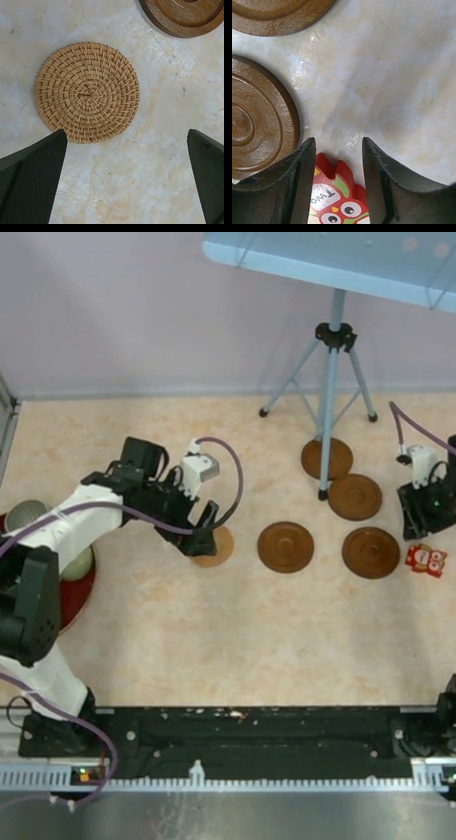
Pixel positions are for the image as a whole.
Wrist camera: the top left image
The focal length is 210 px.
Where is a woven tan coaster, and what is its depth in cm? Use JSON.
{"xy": [86, 92], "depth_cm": 19.8}
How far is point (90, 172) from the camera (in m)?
0.218
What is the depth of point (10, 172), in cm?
7.7
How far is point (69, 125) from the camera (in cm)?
19.9
